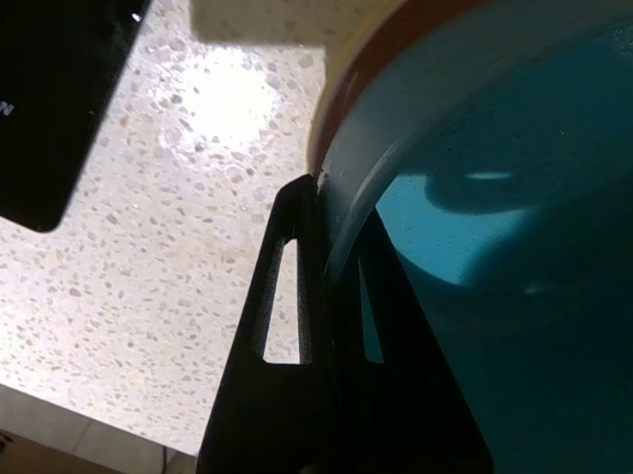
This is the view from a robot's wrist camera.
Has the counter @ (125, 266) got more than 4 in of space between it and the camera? yes
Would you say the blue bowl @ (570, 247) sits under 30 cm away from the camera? yes
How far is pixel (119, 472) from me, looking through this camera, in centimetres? approx. 157.7 cm
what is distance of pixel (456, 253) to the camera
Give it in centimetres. approx. 17.9 cm
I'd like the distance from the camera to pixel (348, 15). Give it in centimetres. approx. 17.6 cm
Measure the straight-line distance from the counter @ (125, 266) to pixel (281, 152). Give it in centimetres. approx. 8.2 cm
